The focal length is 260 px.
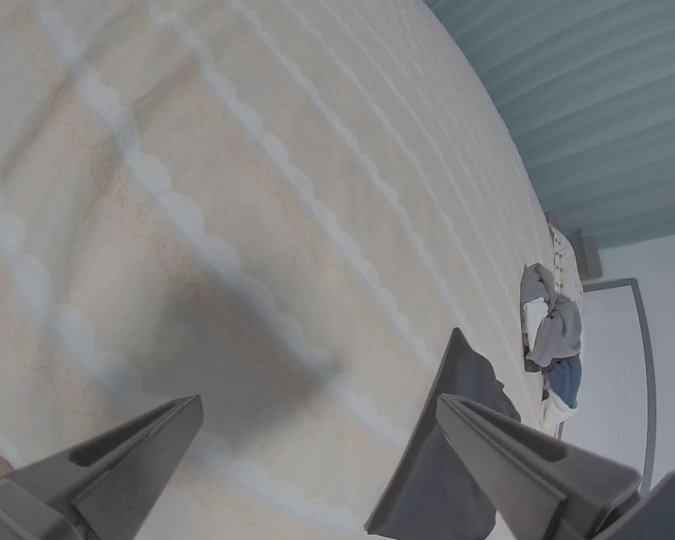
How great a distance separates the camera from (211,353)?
11.5 cm

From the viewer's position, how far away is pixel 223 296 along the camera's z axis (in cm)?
12.5

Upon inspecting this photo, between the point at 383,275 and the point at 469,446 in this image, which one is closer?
the point at 469,446

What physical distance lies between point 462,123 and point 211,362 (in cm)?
56.7

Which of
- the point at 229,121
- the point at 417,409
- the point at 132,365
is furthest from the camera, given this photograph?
the point at 417,409

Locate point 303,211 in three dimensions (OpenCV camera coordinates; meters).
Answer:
(-0.022, -0.039, 0.168)

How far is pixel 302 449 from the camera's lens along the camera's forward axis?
136mm

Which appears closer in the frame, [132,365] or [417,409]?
[132,365]

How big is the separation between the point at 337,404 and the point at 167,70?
24.4 centimetres

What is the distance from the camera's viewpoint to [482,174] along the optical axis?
450mm

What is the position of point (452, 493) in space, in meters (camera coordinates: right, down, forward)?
(0.134, 0.248, 0.220)

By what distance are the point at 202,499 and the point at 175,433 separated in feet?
0.246

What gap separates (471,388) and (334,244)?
227 millimetres

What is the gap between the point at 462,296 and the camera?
0.298 meters

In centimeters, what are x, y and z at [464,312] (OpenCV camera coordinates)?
(15.5, 5.0, 29.6)

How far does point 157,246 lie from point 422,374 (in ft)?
0.750

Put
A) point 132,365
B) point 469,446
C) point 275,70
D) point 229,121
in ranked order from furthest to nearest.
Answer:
point 275,70 → point 229,121 → point 132,365 → point 469,446

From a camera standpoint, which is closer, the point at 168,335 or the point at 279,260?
the point at 168,335

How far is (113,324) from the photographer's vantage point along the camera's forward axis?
8.7cm

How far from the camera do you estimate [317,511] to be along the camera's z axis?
13.1cm

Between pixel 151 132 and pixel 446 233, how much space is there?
296mm

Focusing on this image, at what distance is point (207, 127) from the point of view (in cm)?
13.2

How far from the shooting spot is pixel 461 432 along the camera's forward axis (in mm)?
75
